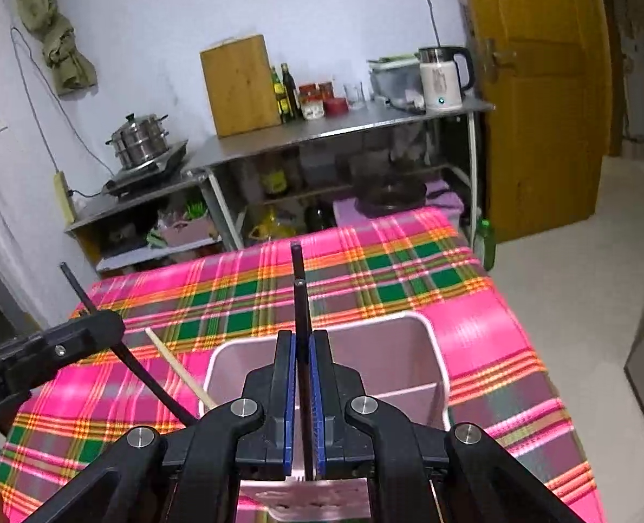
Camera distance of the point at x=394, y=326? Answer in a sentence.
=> The point at x=394, y=326 has a depth from the camera of 218 mm.
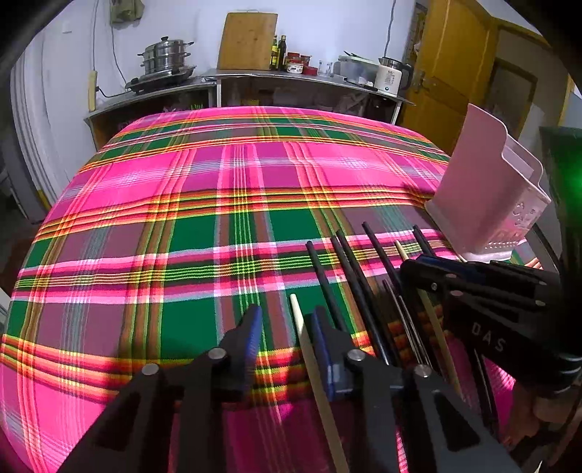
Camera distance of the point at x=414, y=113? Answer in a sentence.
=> The point at x=414, y=113 has a depth from the camera of 1094 mm.
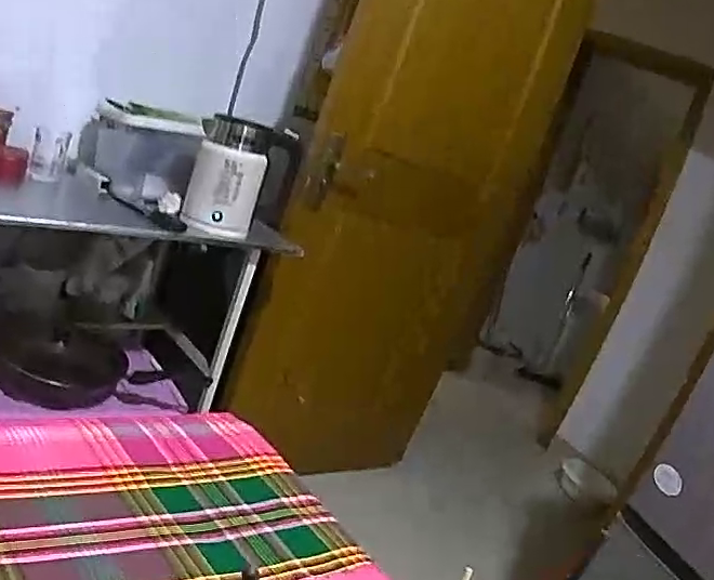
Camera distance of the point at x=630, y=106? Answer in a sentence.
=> The point at x=630, y=106 has a depth from the camera of 3282 mm.
